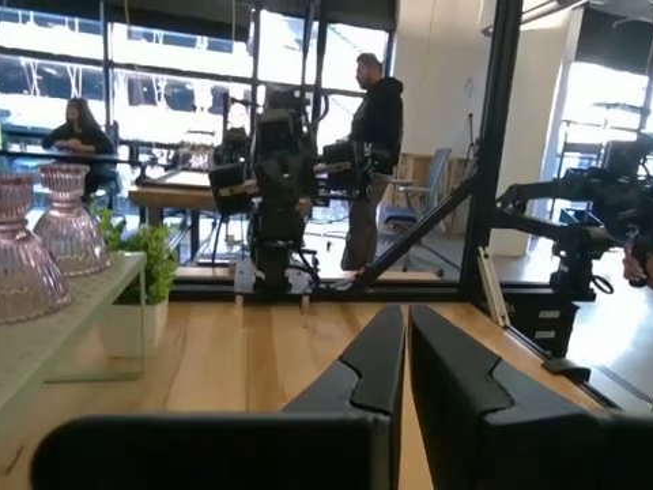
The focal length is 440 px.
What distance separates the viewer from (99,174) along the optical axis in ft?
12.701

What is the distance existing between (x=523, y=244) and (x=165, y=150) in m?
3.260

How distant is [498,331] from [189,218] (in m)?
2.464

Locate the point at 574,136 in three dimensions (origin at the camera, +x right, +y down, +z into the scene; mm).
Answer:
(2502, -1094, 4223)

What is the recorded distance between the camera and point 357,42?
414.9 centimetres

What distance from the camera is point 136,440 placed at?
0.119 feet

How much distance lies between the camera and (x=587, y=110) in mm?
4279

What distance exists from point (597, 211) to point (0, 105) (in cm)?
448.1

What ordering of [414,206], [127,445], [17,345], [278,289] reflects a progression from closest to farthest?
1. [127,445]
2. [17,345]
3. [278,289]
4. [414,206]

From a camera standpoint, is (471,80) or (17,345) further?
(471,80)

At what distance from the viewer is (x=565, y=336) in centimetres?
84.8

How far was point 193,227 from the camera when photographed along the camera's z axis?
9.451ft

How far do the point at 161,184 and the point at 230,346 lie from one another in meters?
1.574

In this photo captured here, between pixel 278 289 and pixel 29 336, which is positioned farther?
pixel 278 289

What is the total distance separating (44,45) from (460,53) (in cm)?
360.7

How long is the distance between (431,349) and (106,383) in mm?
504

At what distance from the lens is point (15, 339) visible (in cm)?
28.8

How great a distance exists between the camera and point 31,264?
0.328 m

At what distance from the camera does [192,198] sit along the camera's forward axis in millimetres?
1863

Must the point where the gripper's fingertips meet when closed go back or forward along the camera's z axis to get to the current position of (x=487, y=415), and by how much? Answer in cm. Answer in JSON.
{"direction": "back", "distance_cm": 5.3}

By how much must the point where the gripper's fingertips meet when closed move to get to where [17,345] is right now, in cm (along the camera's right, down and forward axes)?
(-20.6, 4.0, 17.3)

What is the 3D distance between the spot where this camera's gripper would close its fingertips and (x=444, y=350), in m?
0.031

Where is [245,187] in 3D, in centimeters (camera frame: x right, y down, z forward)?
(-9.9, -7.1, 55.8)

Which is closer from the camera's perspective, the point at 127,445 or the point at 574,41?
the point at 127,445

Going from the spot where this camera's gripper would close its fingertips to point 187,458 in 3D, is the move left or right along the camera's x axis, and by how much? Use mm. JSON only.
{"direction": "left", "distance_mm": 32}

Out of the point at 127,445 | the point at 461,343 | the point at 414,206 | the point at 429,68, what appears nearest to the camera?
the point at 127,445

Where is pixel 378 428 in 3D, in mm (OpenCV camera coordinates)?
(5, 18, 42)
